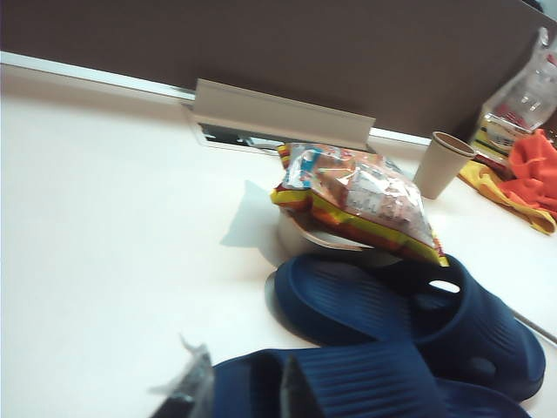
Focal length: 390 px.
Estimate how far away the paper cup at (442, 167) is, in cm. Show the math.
Physical size ~ 6.5 cm
Edge pixels: (425, 152), (454, 178)
Apparent size = sqrt((454 - 425)**2 + (178 - 152)**2) = 39 px
Distance = focal length * physical size / apparent size = 390 * 6.5 / 39 = 65.0 cm
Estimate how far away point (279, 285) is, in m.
0.345
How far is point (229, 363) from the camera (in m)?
0.259
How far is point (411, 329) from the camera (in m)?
0.359
